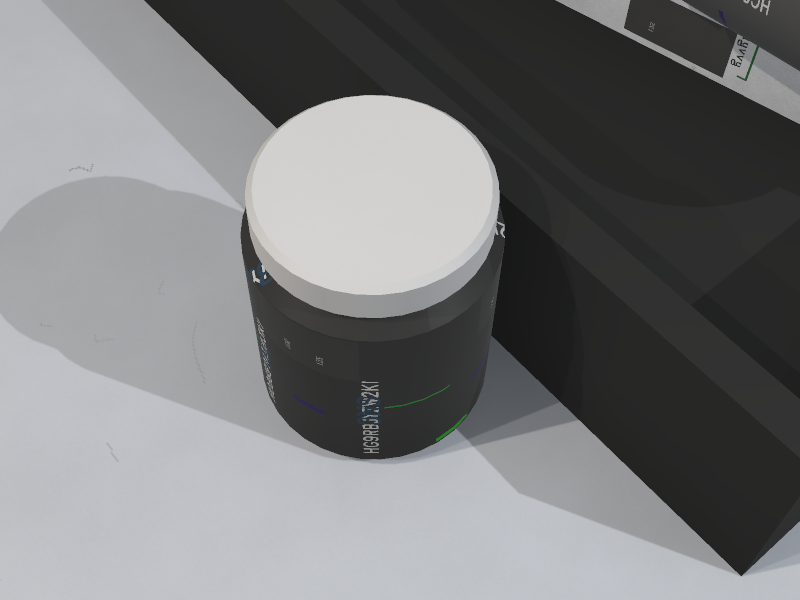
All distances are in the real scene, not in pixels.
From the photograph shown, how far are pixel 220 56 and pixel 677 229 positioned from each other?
7.46 inches

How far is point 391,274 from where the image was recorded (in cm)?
30.1

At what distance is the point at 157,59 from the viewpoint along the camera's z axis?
0.48 metres

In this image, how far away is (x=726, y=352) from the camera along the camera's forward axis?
0.32 metres

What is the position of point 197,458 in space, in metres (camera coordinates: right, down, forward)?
(-0.066, 0.051, 0.380)

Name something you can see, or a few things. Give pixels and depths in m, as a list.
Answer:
- jar [373,272]: 0.301 m

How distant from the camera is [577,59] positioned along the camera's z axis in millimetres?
476

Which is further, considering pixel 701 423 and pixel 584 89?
pixel 584 89

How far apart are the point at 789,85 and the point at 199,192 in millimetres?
228

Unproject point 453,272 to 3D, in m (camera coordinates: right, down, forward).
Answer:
(0.014, -0.007, 0.304)

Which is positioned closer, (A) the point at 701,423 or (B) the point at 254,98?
(A) the point at 701,423

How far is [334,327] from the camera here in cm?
31.3

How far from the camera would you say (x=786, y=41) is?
37.4 centimetres

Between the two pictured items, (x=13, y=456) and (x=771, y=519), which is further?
(x=13, y=456)

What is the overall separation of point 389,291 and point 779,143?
0.22 metres

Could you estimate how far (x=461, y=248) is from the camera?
305mm

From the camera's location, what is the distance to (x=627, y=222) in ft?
1.41

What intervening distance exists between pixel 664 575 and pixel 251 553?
128 millimetres
